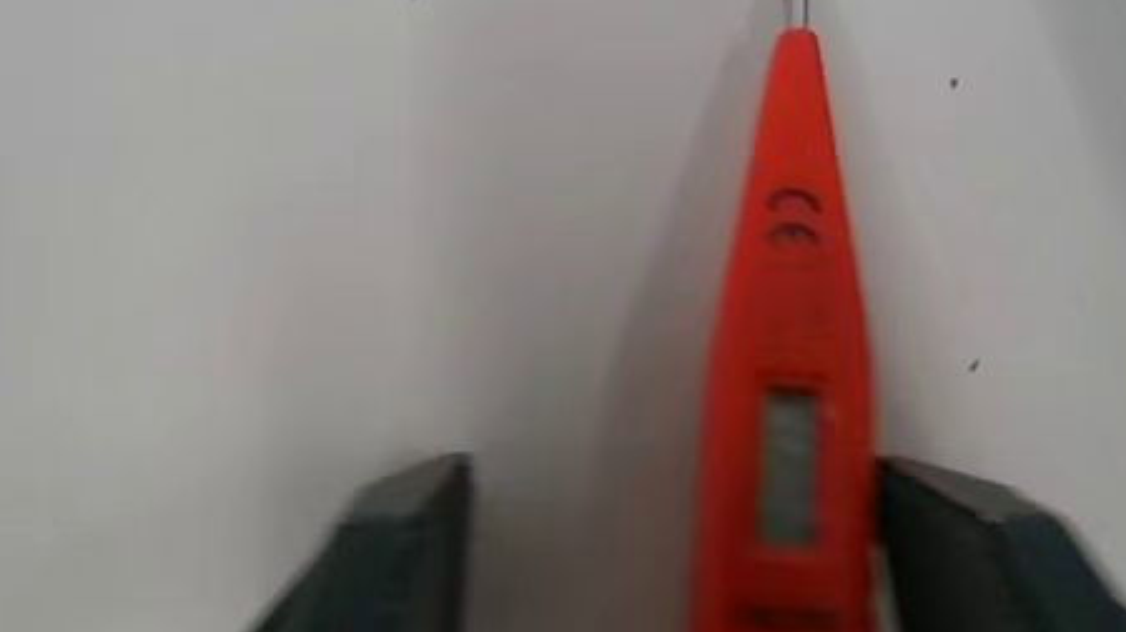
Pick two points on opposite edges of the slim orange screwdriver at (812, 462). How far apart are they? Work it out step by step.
Actual size: about 1.6 cm
Edge pixels: (703, 462), (873, 463)
Size in the image = sqrt((873 - 703)^2 + (463 - 462)^2) = 170 px
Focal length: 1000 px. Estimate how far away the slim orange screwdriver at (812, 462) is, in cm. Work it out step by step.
Distance from the camera = focal length * actual size / size in the image = 1000 * 1.6 / 170 = 9.4 cm
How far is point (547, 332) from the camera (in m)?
0.109
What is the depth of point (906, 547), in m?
0.095
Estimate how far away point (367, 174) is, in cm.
11.3
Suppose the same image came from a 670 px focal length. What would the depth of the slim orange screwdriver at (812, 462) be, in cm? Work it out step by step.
Distance from the camera = focal length * actual size / size in the image = 670 * 1.6 / 170 = 6.3 cm
